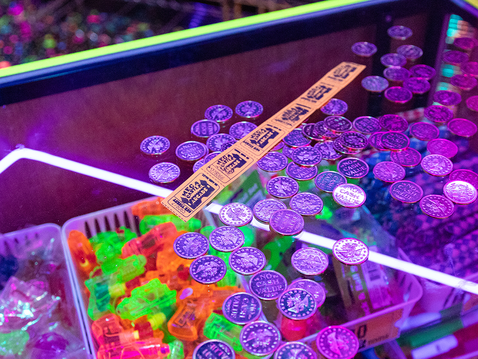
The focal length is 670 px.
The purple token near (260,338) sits 421mm from the camera.
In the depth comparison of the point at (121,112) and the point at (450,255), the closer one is the point at (450,255).
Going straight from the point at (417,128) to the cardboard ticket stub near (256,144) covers 133mm.
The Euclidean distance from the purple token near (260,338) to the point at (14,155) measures 240mm.
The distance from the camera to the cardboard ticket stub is 529mm.
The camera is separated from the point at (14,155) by 518mm.
